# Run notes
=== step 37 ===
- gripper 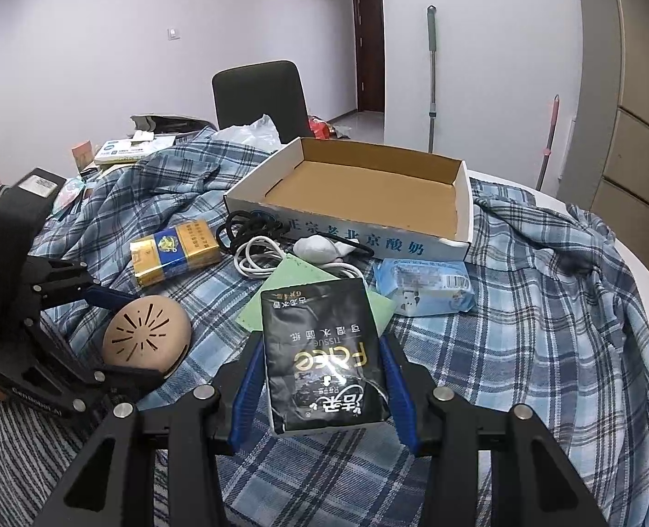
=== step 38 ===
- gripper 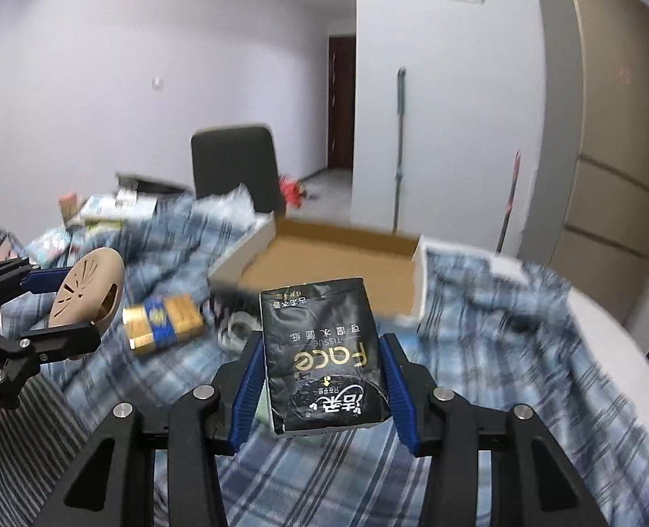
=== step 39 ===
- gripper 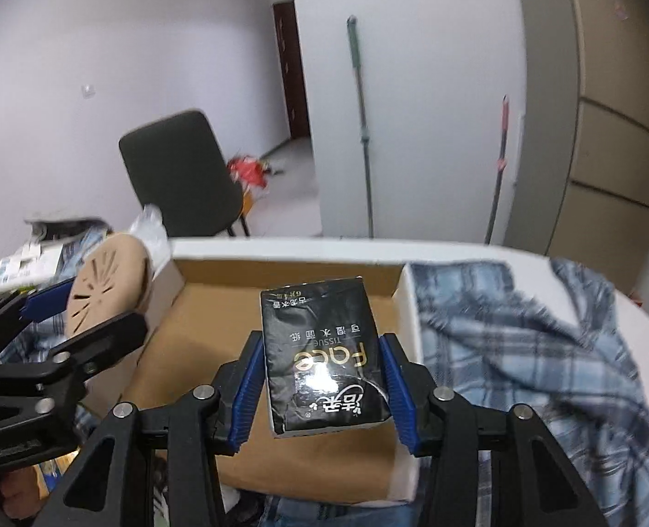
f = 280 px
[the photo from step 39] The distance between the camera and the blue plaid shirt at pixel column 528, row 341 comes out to 17.2 cm.
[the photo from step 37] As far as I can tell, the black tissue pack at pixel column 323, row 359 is 10.5 cm from the camera.
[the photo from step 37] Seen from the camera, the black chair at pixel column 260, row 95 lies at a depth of 94.1 cm.
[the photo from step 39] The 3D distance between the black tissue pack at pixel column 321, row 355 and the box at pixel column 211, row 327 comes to 17.6 cm.
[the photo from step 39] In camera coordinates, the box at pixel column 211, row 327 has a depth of 24.5 cm.
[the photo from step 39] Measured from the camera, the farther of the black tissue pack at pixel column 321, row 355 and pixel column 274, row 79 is pixel column 274, row 79.
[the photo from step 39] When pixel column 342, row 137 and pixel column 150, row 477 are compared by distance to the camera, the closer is pixel column 150, row 477.
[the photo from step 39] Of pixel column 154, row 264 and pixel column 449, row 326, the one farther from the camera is pixel column 154, row 264.
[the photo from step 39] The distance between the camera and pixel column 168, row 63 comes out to 152.4 cm.
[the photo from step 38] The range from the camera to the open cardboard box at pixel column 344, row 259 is 41.9 cm.
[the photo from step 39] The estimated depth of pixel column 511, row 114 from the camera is 86.4 cm.
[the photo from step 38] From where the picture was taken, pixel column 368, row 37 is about 105.6 cm away.
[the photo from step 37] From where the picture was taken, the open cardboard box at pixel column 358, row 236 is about 24.2 cm away.
